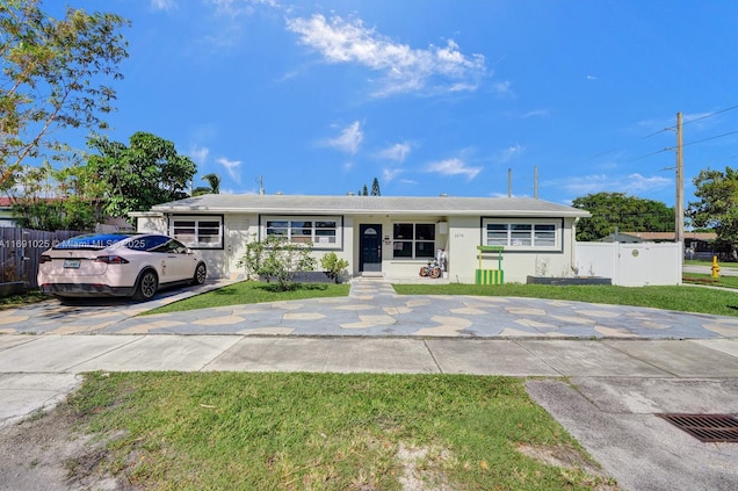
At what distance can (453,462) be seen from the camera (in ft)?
6.84

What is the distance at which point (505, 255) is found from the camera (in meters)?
12.7

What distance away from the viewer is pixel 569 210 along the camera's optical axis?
488 inches

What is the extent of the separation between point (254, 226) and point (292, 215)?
1499mm

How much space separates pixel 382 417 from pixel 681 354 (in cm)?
438

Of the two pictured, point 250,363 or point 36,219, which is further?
point 36,219

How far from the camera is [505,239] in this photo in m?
12.8

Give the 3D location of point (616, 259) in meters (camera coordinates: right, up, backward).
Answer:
(8.83, -0.49, -11.99)

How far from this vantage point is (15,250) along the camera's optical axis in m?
8.29

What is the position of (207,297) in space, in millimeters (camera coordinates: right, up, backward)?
(-3947, -1265, -8152)

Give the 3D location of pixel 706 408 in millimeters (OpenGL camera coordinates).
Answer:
(2967, -1428, -2967)

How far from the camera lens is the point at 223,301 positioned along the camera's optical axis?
304 inches

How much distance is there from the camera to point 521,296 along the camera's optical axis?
912cm

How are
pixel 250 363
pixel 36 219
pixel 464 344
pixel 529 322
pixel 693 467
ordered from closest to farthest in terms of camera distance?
pixel 693 467
pixel 250 363
pixel 464 344
pixel 529 322
pixel 36 219

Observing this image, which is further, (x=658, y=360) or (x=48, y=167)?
(x=48, y=167)

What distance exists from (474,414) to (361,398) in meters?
0.94

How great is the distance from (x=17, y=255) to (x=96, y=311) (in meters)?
4.08

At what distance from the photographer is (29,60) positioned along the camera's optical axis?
681cm

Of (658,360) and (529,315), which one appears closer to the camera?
(658,360)

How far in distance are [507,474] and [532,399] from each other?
3.98ft

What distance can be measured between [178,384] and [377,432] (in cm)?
203

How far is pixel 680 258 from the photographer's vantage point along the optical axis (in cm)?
1229

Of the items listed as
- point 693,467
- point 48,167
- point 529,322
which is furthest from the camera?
point 48,167
